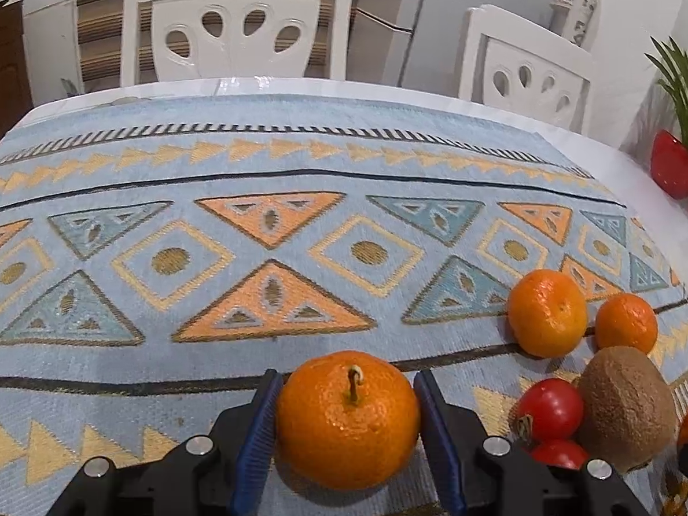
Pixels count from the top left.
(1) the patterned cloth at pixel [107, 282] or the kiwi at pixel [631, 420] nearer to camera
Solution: The kiwi.
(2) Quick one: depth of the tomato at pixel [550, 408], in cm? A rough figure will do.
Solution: 12 centimeters.
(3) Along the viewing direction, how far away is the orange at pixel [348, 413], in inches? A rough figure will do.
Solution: 4 inches.
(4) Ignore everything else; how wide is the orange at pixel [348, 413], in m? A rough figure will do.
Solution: 0.04 meters.
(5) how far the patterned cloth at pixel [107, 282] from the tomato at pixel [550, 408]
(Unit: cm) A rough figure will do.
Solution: 20 centimeters.
